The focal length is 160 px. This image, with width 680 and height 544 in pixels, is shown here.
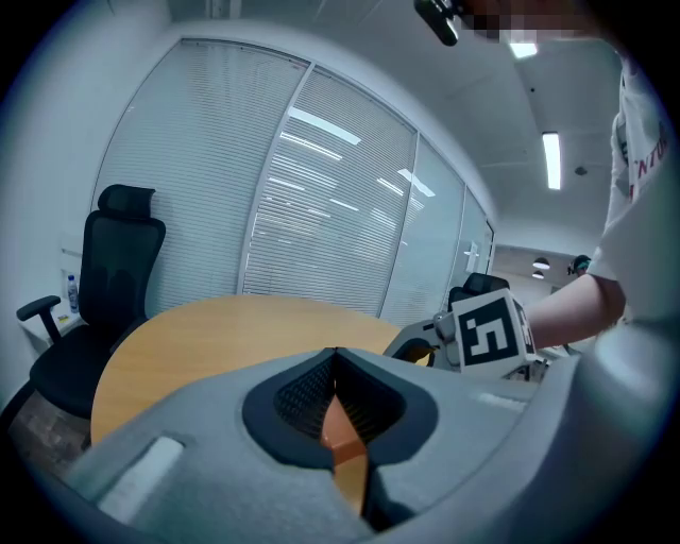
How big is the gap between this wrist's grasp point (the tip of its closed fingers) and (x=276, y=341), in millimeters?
407

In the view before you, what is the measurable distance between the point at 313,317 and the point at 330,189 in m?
0.783

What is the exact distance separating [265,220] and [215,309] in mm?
548

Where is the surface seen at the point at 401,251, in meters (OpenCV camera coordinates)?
(0.544, -0.164, 1.344)

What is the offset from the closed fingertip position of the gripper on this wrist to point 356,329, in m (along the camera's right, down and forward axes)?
(0.067, 0.201, 0.543)

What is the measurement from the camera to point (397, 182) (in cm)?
120.1

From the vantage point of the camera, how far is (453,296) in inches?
44.02

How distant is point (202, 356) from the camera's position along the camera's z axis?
0.889 feet

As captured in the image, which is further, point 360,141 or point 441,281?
point 441,281

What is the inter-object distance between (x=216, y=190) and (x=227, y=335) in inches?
30.21

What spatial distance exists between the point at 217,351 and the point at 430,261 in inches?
72.05

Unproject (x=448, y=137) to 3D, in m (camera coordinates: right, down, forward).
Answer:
(1.419, -1.712, 1.469)

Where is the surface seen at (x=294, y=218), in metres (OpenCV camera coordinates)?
(-0.261, -0.307, 0.907)

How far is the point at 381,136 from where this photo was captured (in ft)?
3.463

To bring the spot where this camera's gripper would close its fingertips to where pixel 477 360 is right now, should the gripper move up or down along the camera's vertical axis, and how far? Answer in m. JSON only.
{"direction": "down", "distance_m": 0.027}

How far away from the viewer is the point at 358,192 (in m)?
1.061

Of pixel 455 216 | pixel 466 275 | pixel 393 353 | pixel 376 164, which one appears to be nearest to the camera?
pixel 393 353

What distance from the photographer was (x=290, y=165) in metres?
0.830

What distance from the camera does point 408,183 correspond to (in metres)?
1.257

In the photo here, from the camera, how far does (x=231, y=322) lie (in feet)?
1.477

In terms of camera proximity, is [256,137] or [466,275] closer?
[256,137]

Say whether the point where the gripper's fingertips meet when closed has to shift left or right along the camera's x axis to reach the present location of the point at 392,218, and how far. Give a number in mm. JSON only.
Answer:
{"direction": "right", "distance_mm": 431}

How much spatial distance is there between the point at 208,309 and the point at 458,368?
27.04 inches

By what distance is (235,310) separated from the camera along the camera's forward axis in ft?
1.769

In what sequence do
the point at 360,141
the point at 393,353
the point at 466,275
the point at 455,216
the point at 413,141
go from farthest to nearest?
the point at 466,275
the point at 455,216
the point at 413,141
the point at 360,141
the point at 393,353

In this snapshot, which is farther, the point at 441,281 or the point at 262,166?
the point at 441,281

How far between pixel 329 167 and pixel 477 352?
112.6 cm
